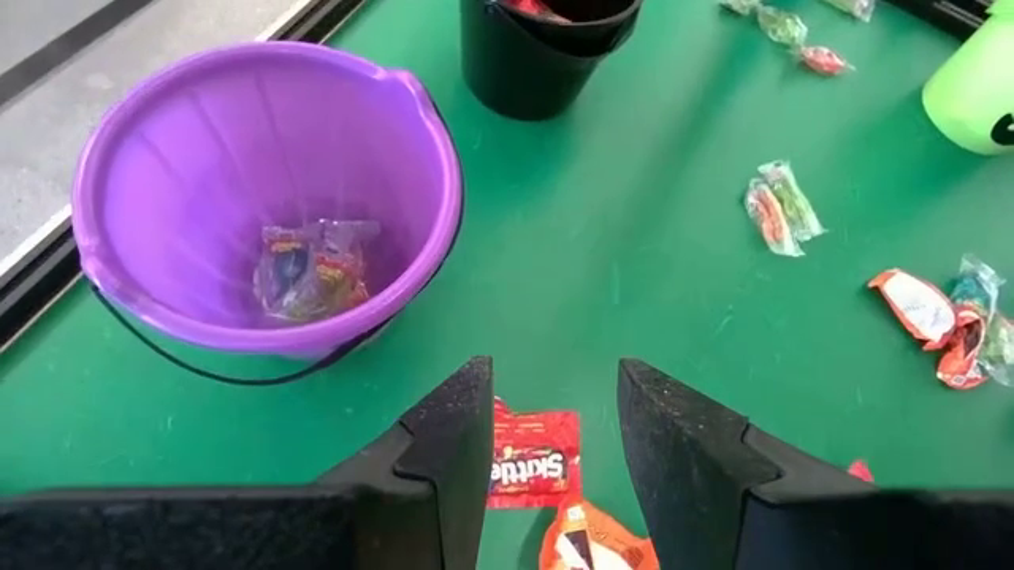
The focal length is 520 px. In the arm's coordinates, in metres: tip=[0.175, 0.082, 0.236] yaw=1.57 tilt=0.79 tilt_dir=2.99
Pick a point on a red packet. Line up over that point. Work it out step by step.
Red packet: at (536, 437)
Going straight down, the gripper lands at: (469, 476)
Error right in the image ≈ 0.041 m
Error up in the image ≈ 0.023 m
Image right, in the arm's axes = (cos(yaw), sin(yaw)) = (cos(1.57), sin(1.57)) = (0.001, 1.000)
Image up, in the arm's axes = (-sin(yaw), cos(yaw)) = (-1.000, 0.001)
Move = error right × image right + error up × image up = 0.041 × (0.001, 1.000) + 0.023 × (-1.000, 0.001) = (-0.023, 0.041) m
Target = tip + move = (0.175, 0.082) + (-0.023, 0.041) = (0.152, 0.123) m
Length of the move = √((-0.023)² + 0.041²) = 0.047 m
Lined up to begin with (within 0.02 m)? 0.047 ≥ 0.02, so no
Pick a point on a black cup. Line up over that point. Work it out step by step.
Black cup: at (533, 56)
Going straight down, the gripper lands at: (469, 476)
Error right in the image ≈ 0.028 m
Error up in the image ≈ 0.274 m
Image right, in the arm's axes = (cos(yaw), sin(yaw)) = (cos(1.57), sin(1.57)) = (0.001, 1.000)
Image up, in the arm's axes = (-sin(yaw), cos(yaw)) = (-1.000, 0.001)
Move = error right × image right + error up × image up = 0.028 × (0.001, 1.000) + 0.274 × (-1.000, 0.001) = (-0.274, 0.028) m
Target = tip + move = (0.175, 0.082) + (-0.274, 0.028) = (-0.099, 0.110) m
Length of the move = √((-0.274)² + 0.028²) = 0.275 m
Lined up to begin with (within 0.02 m)? 0.275 ≥ 0.02, so no
